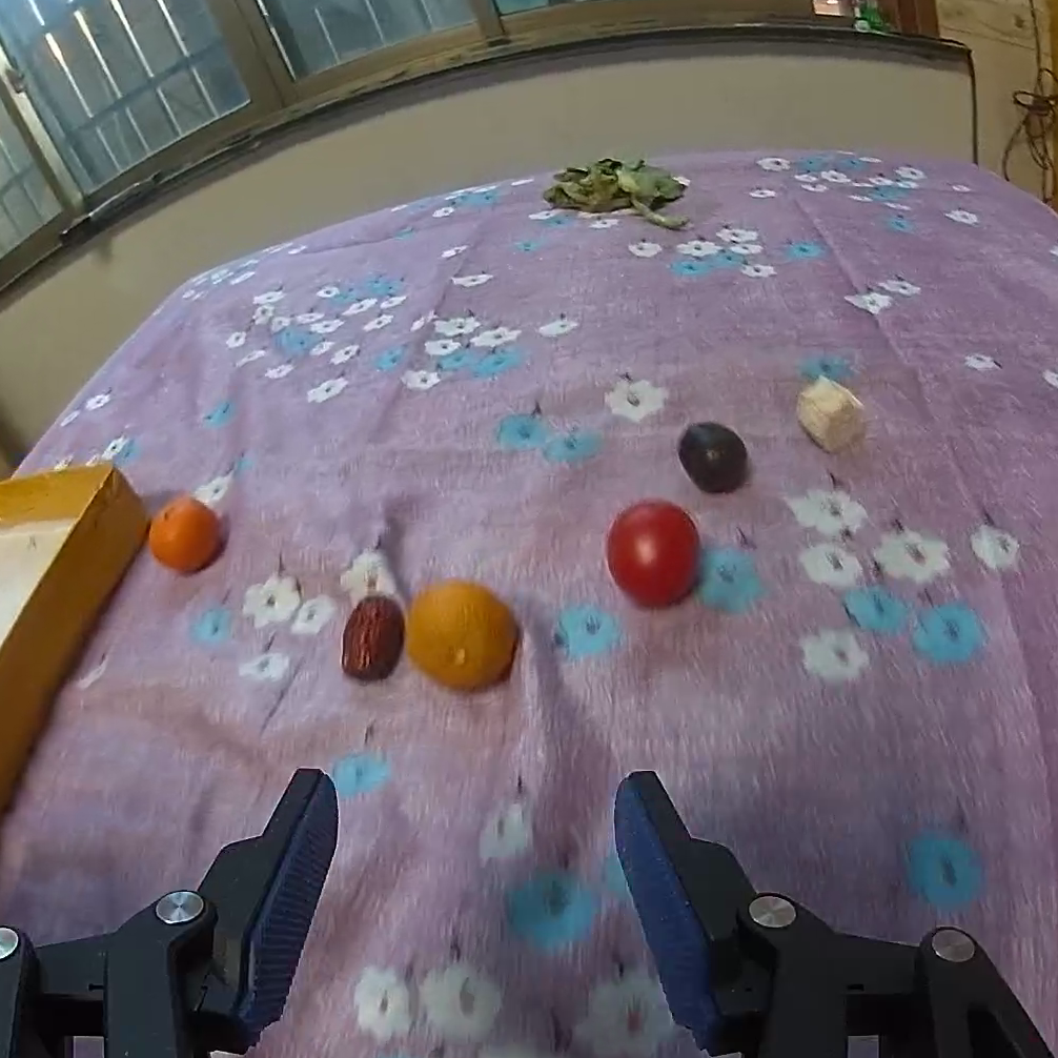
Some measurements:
**Which of the shallow yellow-walled box and the orange at pixel (464,638) is at the front, depth-wise? Answer in a sentence.**
When the shallow yellow-walled box and the orange at pixel (464,638) are compared by distance to the camera, the closer is the orange.

**Not the length, the width: how wide is the smooth red tomato at pixel (651,538), in mm? A rough figure will do. Answer in a sentence.**
Edge to edge, the smooth red tomato at pixel (651,538) spans 28 mm.

**How broad is the orange at pixel (464,638), in mm? A rough figure will do. Answer in a sentence.**
The physical width of the orange at pixel (464,638) comes out to 32 mm.

**What's the distance from my viewpoint to the smooth red tomato at pixel (651,538), in mm? A rough figure will do. Answer in a sentence.**
The smooth red tomato at pixel (651,538) is at a depth of 183 mm.

